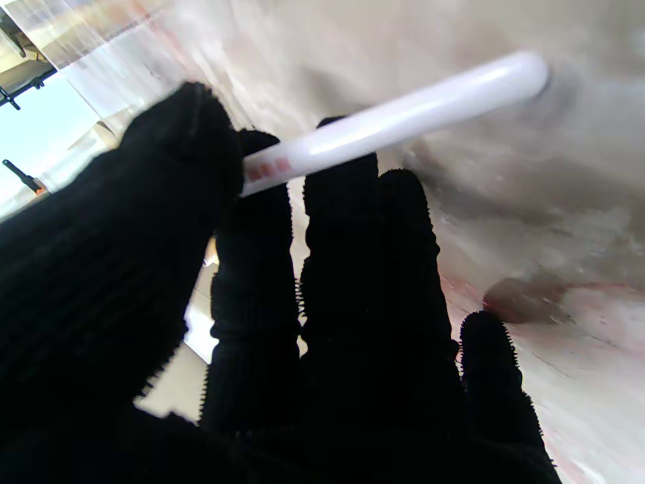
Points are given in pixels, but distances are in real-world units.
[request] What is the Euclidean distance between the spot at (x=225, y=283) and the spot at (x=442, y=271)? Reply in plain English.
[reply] ~8.9 centimetres
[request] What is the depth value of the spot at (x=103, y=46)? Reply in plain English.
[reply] I'd say 28.5 centimetres.
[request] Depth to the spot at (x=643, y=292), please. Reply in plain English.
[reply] Somewhere near 8.6 centimetres.
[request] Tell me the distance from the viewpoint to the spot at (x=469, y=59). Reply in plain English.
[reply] 7.6 centimetres or so.
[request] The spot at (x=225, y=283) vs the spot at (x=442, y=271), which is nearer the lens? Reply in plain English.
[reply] Going with the spot at (x=225, y=283).
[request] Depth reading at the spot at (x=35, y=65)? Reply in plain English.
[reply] It's 139.7 centimetres away.
